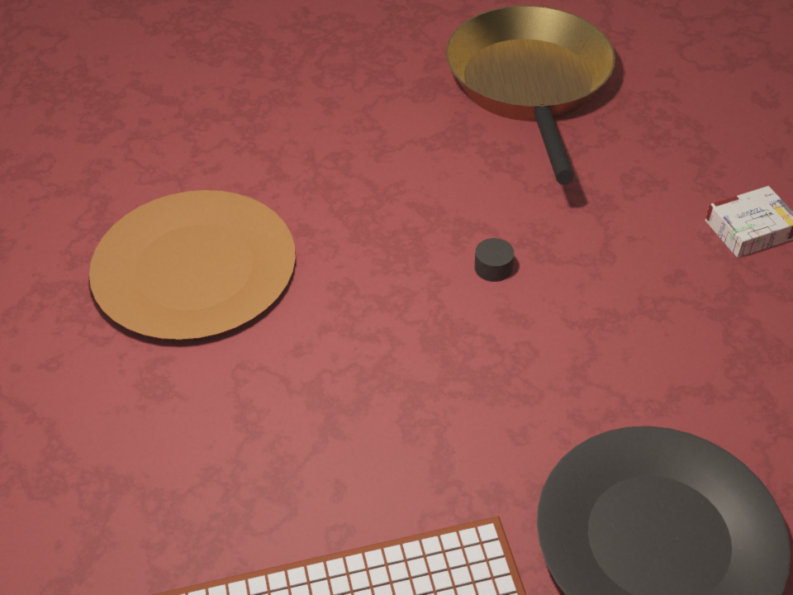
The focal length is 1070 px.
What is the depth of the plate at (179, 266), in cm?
127.7
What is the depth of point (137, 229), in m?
1.340
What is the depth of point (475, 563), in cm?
102.7
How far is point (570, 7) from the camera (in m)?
1.669
